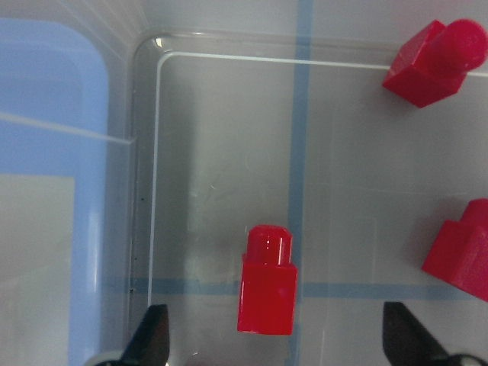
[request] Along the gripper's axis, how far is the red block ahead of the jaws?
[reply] 1.3 inches
